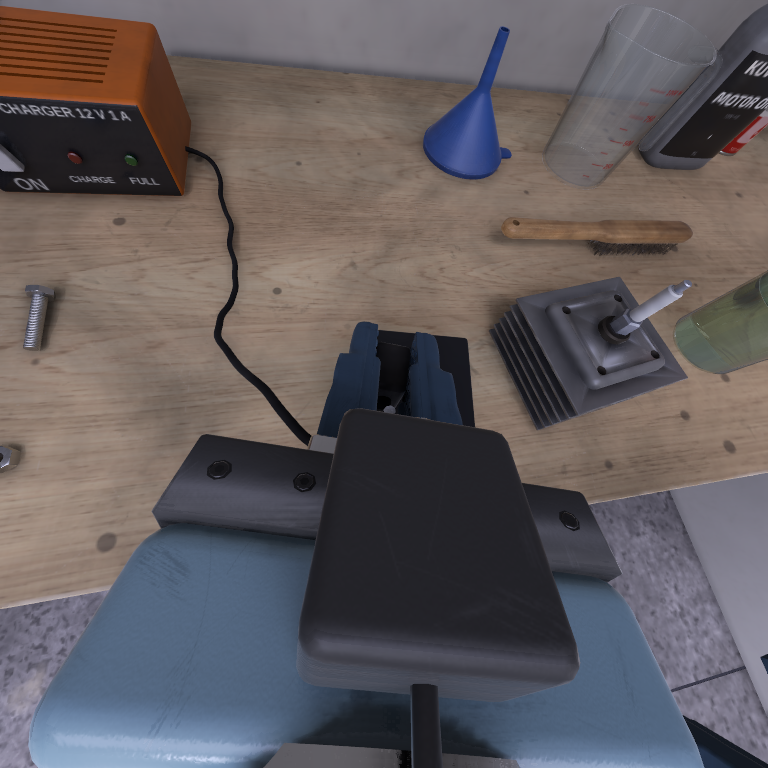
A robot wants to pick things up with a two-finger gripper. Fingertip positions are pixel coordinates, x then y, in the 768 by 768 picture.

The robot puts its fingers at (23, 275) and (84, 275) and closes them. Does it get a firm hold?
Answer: No

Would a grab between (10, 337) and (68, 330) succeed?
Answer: Yes

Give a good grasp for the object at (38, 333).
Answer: [[19, 320], [60, 321]]

